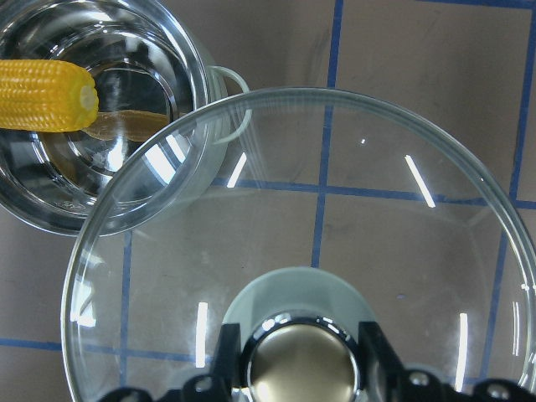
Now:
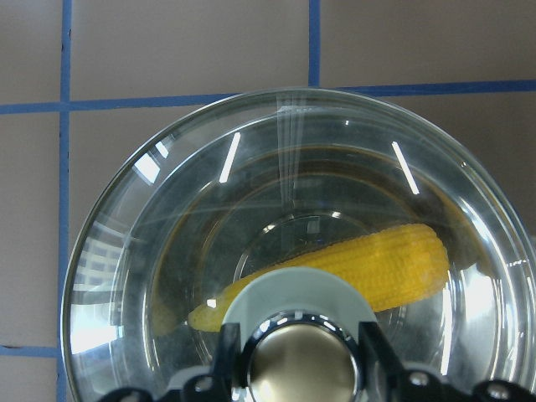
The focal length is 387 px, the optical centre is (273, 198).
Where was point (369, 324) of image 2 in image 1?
on the gripper
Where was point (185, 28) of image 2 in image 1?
out of view
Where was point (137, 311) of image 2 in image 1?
out of view
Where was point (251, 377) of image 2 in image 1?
moved
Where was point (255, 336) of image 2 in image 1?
moved
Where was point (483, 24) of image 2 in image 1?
out of view
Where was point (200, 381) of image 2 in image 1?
on the gripper
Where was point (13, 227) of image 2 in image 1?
out of view
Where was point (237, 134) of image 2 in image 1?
out of view
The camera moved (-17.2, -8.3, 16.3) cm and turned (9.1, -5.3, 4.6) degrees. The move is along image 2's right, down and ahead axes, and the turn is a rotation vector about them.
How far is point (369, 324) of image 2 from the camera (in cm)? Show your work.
Match in image 1: it moves with the camera, so can't triangulate
Depth ≈ 15.2 cm
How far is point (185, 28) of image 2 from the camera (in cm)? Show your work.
Match in image 1: out of view, so can't triangulate
Depth ≈ 36.9 cm
